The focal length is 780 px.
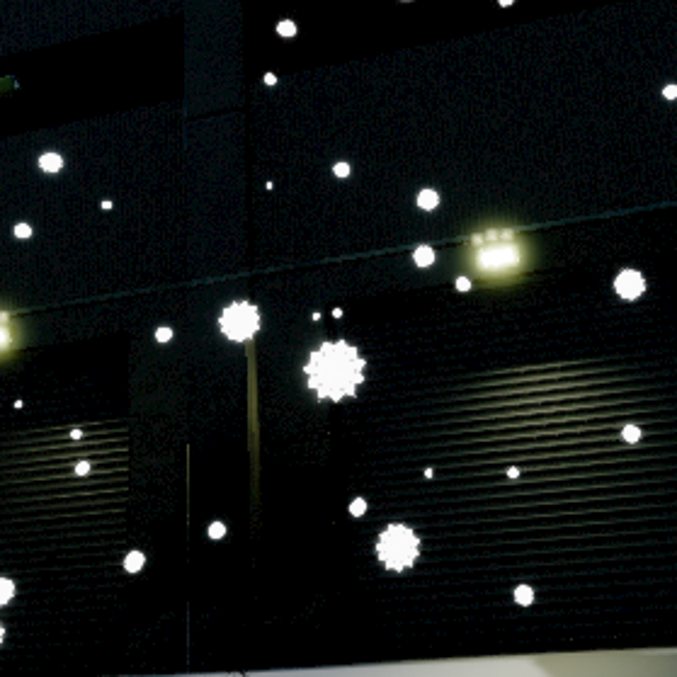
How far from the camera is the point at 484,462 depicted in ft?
34.2

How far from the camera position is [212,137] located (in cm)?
1179

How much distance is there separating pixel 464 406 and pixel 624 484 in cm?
223

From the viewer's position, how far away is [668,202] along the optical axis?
896 cm

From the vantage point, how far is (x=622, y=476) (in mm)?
9695

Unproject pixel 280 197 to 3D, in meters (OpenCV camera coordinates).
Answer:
(-0.81, -2.11, 11.50)

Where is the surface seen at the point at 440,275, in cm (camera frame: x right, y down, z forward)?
(139, -88, 1043)

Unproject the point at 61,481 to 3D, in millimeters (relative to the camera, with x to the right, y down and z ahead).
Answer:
(-3877, 1881, 13070)

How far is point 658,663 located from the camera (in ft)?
28.1

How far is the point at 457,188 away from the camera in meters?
10.4

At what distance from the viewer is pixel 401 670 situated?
990cm

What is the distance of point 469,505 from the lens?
10493mm

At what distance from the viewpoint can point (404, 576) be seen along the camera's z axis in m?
10.8
